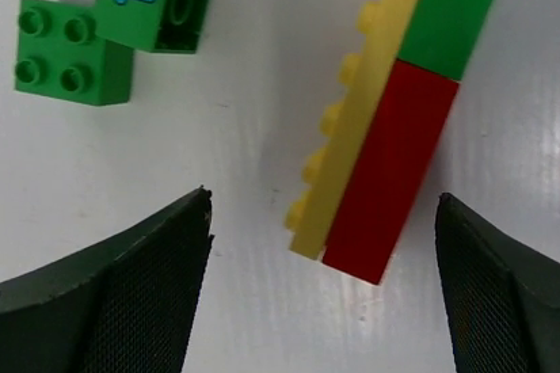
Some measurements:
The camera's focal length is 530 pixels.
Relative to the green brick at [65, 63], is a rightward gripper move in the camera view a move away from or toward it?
away from
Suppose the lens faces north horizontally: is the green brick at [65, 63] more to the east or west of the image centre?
west
